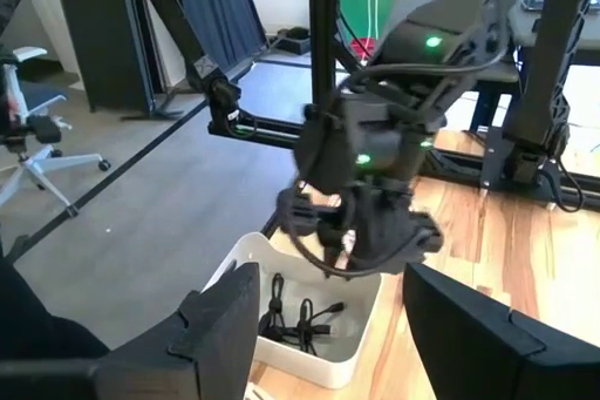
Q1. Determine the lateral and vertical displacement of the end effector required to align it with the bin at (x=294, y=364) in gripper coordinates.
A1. left by 1 inch, down by 10 inches

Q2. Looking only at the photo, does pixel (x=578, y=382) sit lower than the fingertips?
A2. yes

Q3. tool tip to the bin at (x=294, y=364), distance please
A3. 14 inches

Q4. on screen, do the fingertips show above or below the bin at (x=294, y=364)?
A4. above

